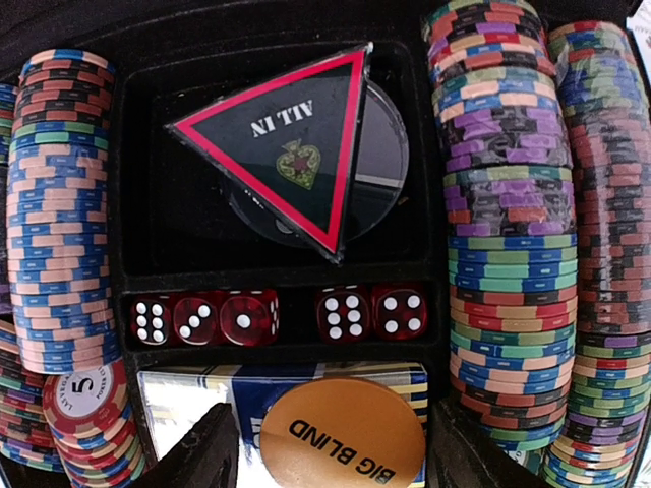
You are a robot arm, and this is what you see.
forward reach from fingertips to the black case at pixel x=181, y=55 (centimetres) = 5.0
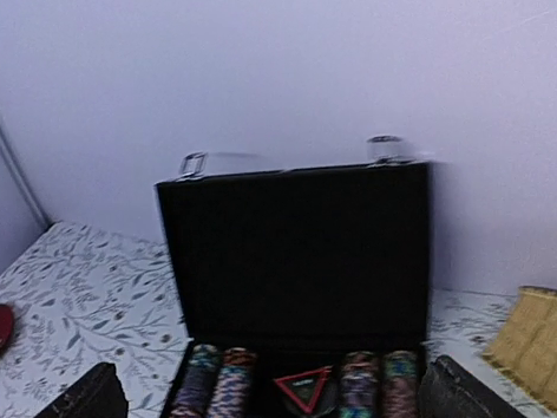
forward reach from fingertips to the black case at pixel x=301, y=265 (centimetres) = 28.5
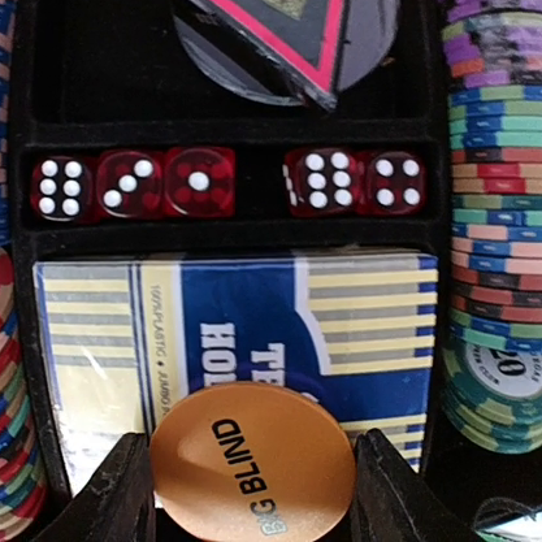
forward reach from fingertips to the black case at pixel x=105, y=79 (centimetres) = 5.2
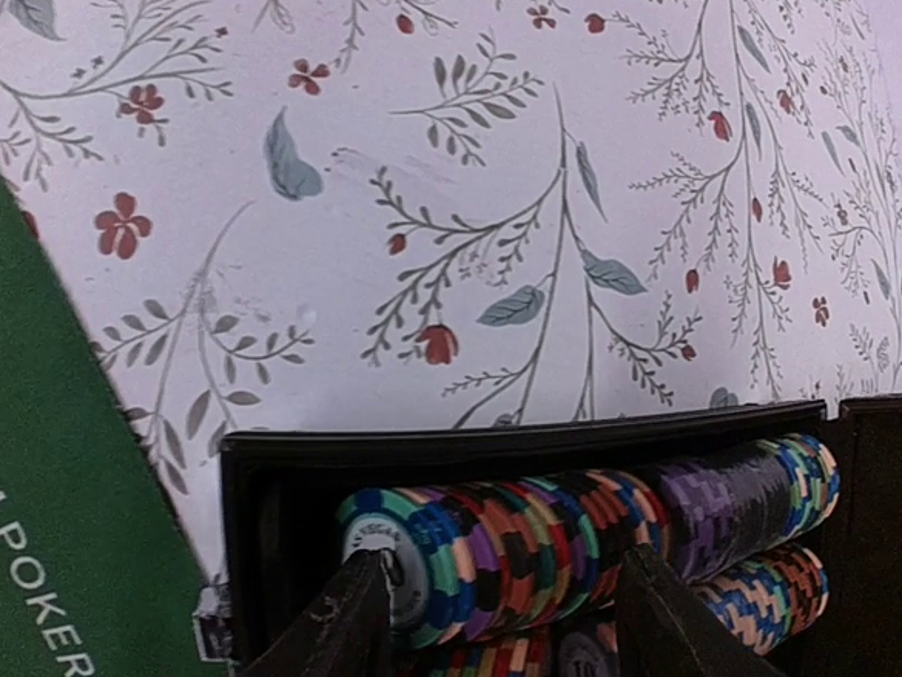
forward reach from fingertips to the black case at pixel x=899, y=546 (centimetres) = 3.1
